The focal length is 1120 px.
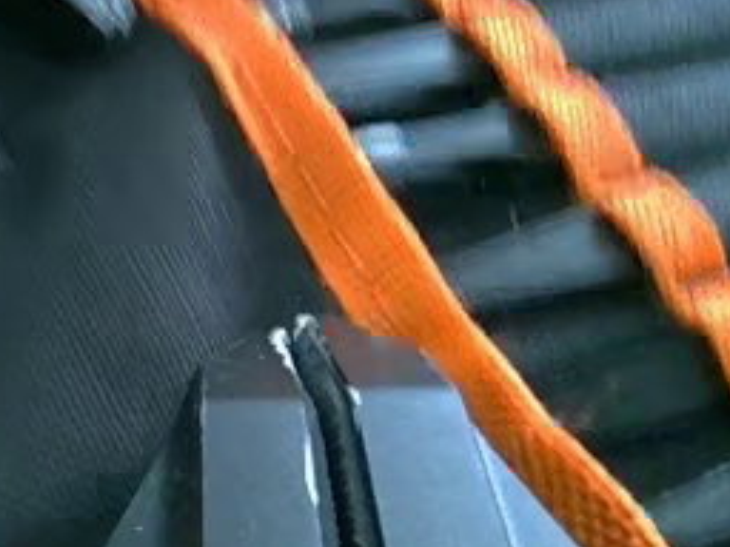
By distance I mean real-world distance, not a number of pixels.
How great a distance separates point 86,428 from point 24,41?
51 millimetres

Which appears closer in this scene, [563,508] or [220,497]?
[220,497]

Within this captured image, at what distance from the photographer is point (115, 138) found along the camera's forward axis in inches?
4.79

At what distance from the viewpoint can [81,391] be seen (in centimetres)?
10.3

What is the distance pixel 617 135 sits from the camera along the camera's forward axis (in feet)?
0.43

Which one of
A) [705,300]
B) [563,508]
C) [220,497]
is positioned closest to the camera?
[220,497]

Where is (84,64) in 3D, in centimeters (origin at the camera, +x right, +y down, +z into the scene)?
(-3.3, -2.4, 12.7)

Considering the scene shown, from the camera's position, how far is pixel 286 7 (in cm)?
13.9

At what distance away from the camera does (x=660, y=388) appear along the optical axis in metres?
0.12

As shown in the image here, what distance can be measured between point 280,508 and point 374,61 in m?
0.08

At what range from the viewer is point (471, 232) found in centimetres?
12.6

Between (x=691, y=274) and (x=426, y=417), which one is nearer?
(x=426, y=417)

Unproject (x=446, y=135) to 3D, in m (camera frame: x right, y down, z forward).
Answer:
(0.009, -0.016, 0.131)

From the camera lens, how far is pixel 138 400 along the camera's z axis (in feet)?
0.34

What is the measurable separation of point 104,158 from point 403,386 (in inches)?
2.17

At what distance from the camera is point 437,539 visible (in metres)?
0.07

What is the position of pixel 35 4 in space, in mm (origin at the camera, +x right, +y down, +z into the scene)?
(-34, -28, 112)

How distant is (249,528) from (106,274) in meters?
0.05

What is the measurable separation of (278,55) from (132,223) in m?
0.03

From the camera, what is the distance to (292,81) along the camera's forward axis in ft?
0.41

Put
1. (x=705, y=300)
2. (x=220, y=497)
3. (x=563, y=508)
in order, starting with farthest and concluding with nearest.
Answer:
(x=705, y=300) > (x=563, y=508) > (x=220, y=497)

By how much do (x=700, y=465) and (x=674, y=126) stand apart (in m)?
0.04

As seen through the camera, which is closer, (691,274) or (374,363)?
(374,363)
